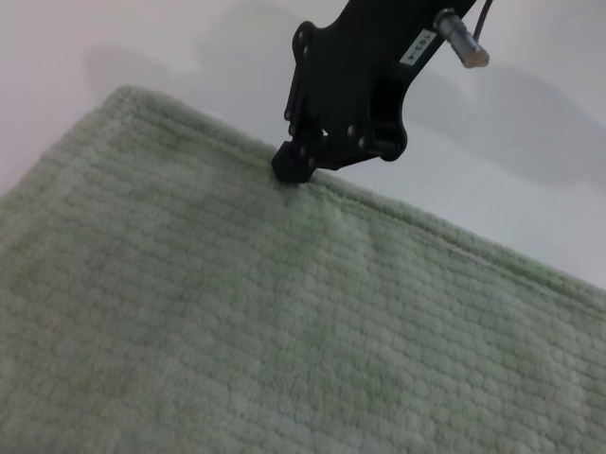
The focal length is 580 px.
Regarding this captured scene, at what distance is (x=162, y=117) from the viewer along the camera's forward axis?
335 mm

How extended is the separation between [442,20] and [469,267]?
170 mm

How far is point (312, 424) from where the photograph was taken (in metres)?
0.26

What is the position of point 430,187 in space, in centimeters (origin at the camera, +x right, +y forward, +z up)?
(8.6, 37.4, 2.7)

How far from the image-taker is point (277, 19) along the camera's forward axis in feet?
1.41

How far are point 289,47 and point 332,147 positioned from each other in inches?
6.91

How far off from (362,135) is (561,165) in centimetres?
24.2

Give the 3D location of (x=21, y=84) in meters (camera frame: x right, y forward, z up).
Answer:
(-0.157, 0.332, 0.083)

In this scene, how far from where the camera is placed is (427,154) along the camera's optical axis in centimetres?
39.3

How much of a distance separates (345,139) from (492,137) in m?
0.21

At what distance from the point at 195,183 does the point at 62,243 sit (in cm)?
7.6

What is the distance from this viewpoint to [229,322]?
275mm

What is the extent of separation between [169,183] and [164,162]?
15mm

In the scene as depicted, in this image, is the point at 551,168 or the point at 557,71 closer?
the point at 551,168

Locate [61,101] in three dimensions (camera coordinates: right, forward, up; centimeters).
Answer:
(-13.4, 33.2, 7.3)

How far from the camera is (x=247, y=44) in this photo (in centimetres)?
40.5

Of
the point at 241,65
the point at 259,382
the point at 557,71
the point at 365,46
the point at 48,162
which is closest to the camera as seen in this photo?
the point at 365,46

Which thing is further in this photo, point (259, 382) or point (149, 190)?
point (149, 190)

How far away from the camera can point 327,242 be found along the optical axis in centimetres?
31.8

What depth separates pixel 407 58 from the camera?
0.22m

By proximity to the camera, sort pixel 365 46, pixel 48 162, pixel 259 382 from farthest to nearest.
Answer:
pixel 48 162
pixel 259 382
pixel 365 46

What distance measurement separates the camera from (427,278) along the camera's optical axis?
0.32 m
